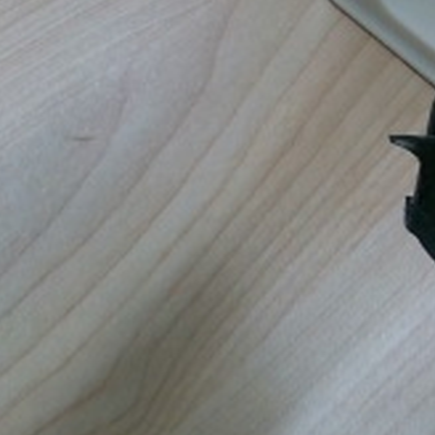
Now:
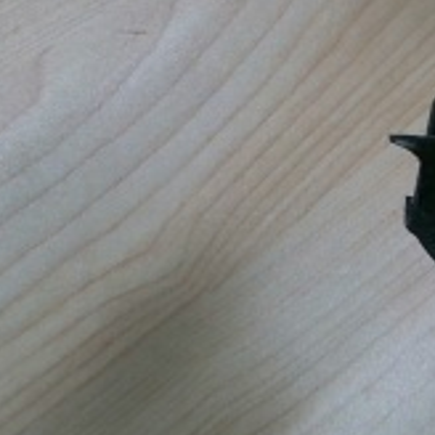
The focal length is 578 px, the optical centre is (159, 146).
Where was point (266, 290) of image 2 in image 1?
[227, 425]
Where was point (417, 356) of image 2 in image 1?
out of view
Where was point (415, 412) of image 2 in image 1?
out of view
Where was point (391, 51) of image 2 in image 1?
[352, 144]
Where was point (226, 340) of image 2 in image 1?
out of view
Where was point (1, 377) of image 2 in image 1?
out of view
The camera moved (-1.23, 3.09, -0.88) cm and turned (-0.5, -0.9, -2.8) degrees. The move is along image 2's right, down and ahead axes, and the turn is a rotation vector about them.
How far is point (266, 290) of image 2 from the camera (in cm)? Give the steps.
Same point in image 1: (227, 425)
Lens distortion: small
Without the rotation = (227, 425) rotated by (0.5, 0.9, 2.8) degrees = (222, 422)
Disparity in y = 422 - 290 = 132 px
Pixels from centre = 422 - 146 = 276 px
Depth = (focal length * move down - pixels from centre * move ahead) / disparity = (578 * 3.09 - 276 * (-0.88)) / 132 = (1786.02 - (-242.88)) / 132 = 2028.9 / 132 = 15.4 cm
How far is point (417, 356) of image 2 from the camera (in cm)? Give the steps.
Same point in image 1: out of view, so can't triangulate
Estimated depth ≈ 14.6 cm
